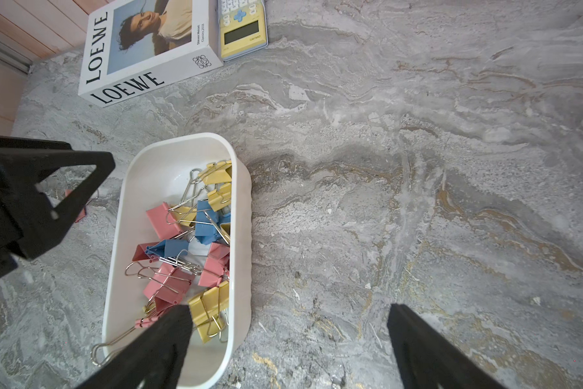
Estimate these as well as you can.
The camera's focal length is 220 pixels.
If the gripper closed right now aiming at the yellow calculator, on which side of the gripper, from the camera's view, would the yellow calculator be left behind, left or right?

left

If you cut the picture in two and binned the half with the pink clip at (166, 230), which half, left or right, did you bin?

left

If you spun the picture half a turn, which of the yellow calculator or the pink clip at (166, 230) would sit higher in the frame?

the pink clip

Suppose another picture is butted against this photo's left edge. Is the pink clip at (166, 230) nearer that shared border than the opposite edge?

yes

